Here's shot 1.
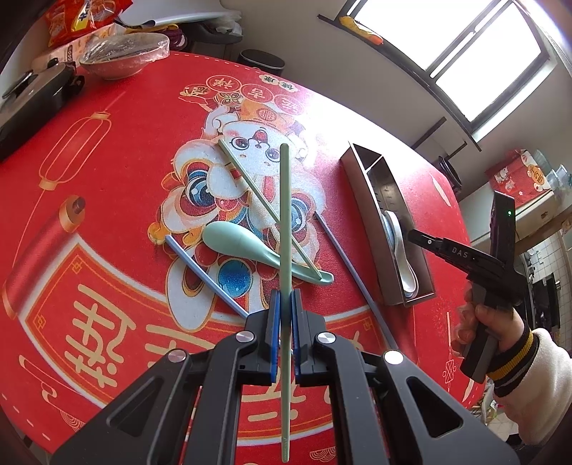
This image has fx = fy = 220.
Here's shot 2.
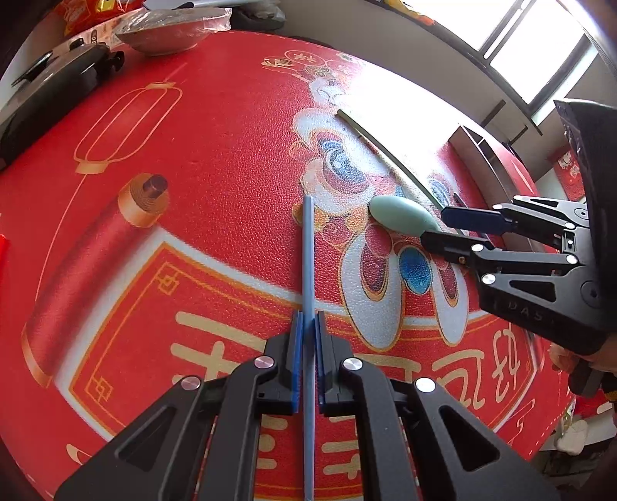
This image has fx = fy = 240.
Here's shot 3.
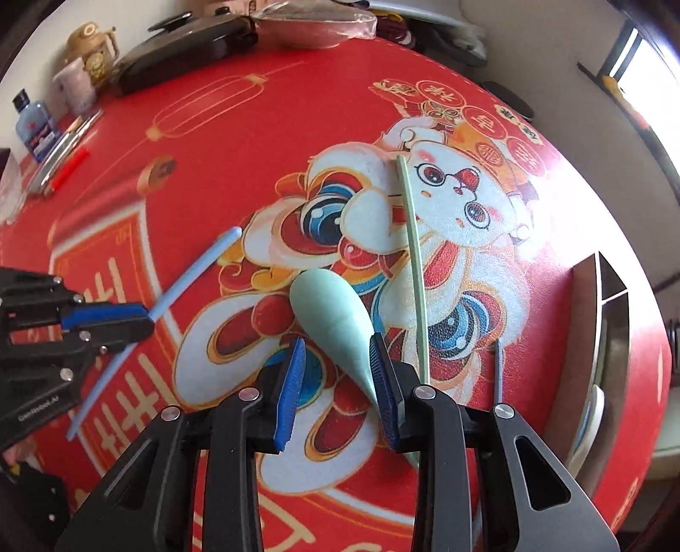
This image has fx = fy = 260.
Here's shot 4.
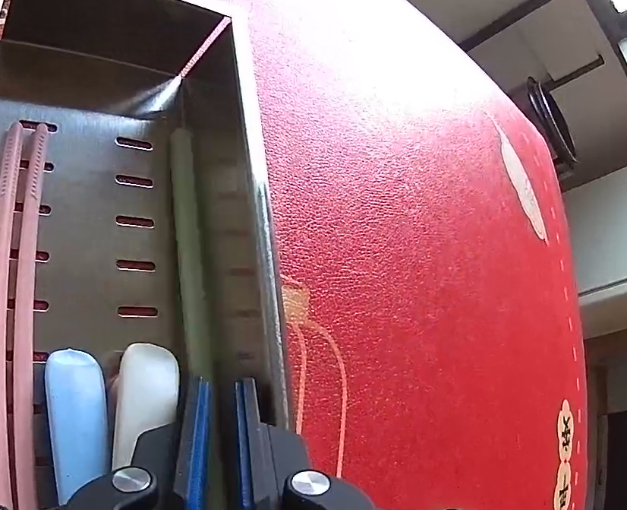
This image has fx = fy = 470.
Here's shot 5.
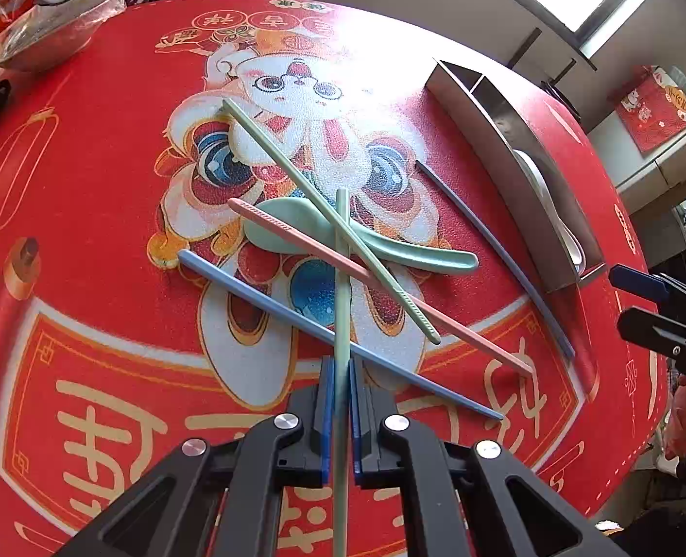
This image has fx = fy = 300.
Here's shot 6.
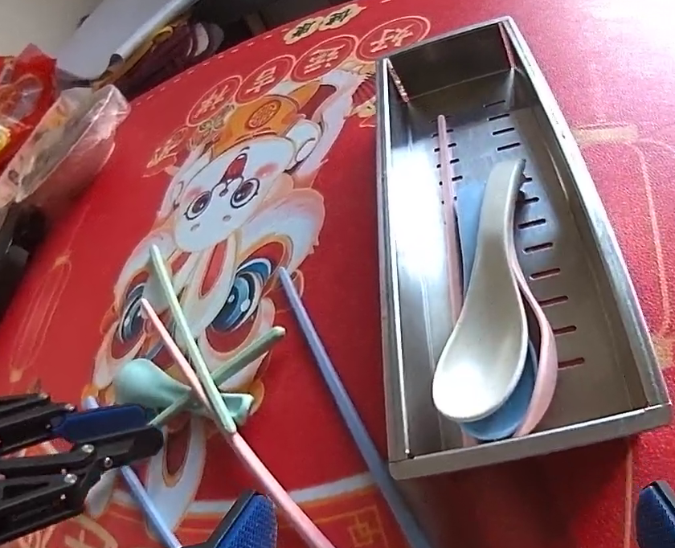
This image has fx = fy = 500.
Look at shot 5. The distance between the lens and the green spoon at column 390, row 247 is 17.8 cm.
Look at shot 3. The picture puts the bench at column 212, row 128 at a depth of 20.2 cm.
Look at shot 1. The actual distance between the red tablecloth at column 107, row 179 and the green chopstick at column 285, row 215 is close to 22.4 cm.
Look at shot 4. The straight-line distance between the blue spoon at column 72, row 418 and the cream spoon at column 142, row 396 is 2.0 cm.
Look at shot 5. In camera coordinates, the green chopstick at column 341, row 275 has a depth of 13.7 cm.
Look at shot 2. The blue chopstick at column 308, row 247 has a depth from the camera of 14.4 cm.
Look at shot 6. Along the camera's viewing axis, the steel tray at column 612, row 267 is 15.8 cm out.
